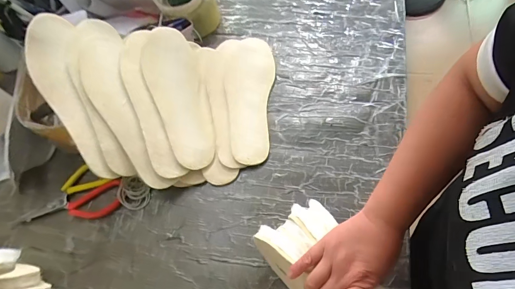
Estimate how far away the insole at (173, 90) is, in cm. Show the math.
Endpoints: (156, 28), (203, 168)
Real size ≈ 25.5 cm
Size in the image = sqrt((203 - 156)^2 + (168 - 28)^2) = 148 px
Focal length ≈ 320 px
Depth = focal length * real size / size in the image = 320 * 25.5 / 148 = 55.1 cm
